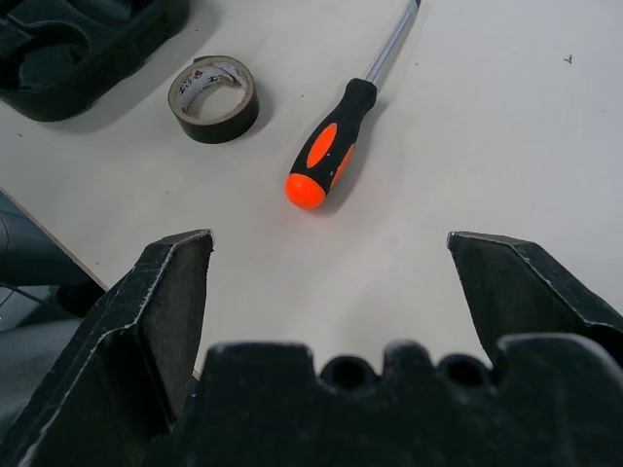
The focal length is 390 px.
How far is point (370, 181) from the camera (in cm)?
21.8
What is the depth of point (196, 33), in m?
0.273
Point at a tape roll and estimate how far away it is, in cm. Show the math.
Position in the image: (208, 72)
Opposite edges: (178, 117), (252, 80)
Size in pixels = √((252 - 178)² + (117 - 80)²) = 83 px
Real size ≈ 4.9 cm
Distance from the camera = focal length · real size / size in pixels = 390 · 4.9 / 83 = 23.0 cm
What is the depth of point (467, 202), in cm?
21.0
